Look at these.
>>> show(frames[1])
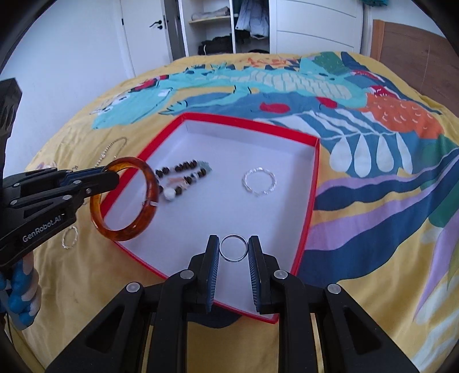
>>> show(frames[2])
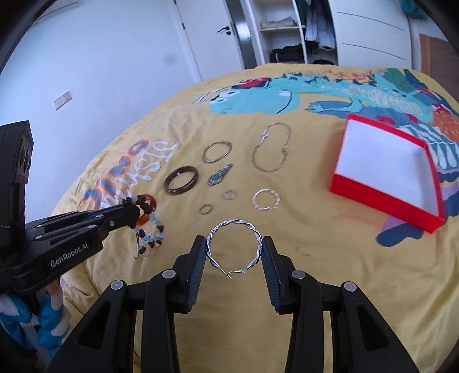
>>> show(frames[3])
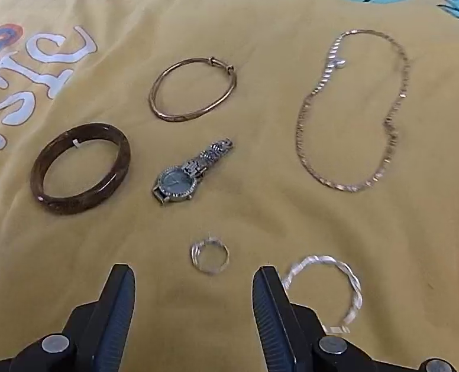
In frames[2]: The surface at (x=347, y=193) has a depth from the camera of twenty-one centimetres.
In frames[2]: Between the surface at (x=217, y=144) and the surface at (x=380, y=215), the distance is thirty-six centimetres.
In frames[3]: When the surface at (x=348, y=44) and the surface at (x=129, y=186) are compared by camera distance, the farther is the surface at (x=348, y=44).
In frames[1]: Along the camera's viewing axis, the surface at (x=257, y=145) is twenty-four centimetres out.
